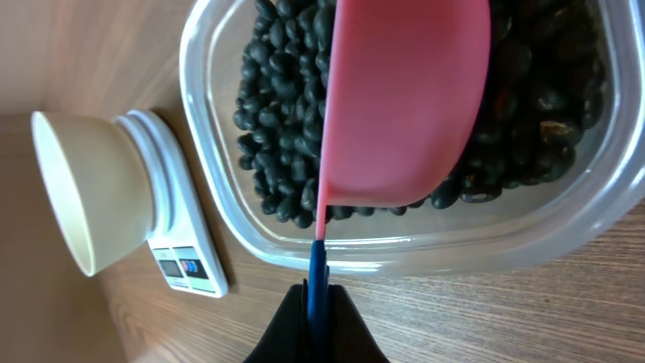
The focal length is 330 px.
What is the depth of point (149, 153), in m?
0.316
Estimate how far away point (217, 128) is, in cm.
16.0
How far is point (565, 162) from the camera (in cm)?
8.1
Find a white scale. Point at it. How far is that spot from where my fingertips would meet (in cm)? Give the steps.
Where the fingertips would meet: pixel (318, 300), depth ~ 9.5 cm
White scale: pixel (179, 242), depth ~ 35.3 cm
Ahead = object depth - fingertip depth = 35.3 - 9.5 = 25.8 cm
Right of the fingertips ~ -15.0 cm
Down from the fingertips ~ 3.2 cm
Distance = sqrt(ahead**2 + right**2 + down**2) = sqrt(25.8**2 + (-15.0)**2 + 3.2**2) = 30.0 cm
